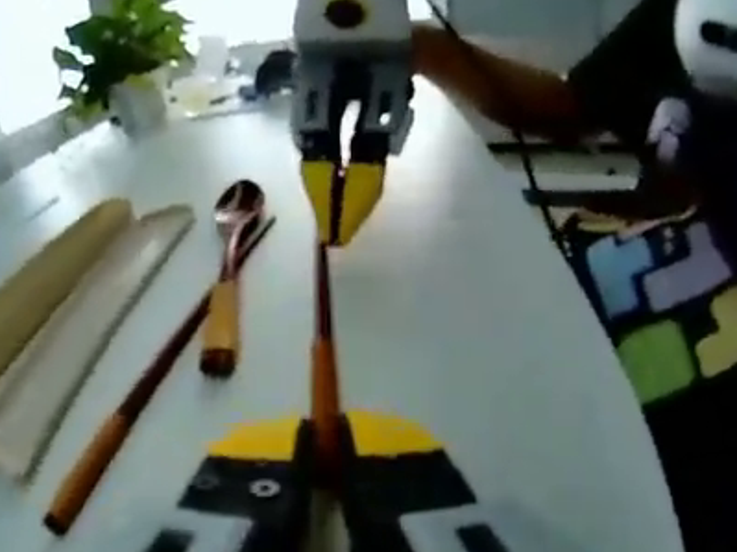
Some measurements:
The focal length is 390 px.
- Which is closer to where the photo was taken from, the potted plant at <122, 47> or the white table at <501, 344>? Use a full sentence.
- The nearer to the camera, of the potted plant at <122, 47> and the white table at <501, 344>, is the white table.
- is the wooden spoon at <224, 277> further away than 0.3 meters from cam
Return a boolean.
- False
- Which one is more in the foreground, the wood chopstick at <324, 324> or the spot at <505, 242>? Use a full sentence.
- Out of the wood chopstick at <324, 324> and the spot at <505, 242>, closest to the camera is the wood chopstick at <324, 324>.
